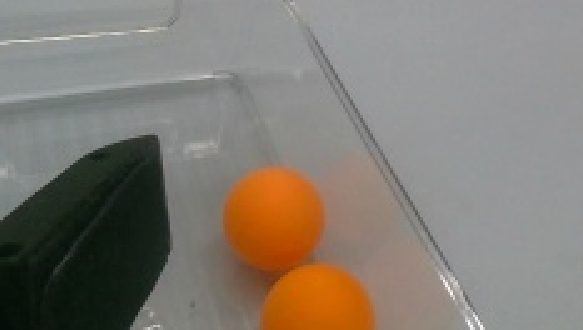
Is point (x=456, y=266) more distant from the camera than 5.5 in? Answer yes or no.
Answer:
yes
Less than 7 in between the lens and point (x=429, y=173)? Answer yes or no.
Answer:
no
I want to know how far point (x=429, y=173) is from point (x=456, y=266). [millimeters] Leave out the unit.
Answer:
53
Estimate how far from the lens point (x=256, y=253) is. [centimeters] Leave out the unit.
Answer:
20.5
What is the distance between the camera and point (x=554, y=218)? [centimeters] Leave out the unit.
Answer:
27.7
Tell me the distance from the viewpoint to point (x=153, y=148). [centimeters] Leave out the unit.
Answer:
8.9
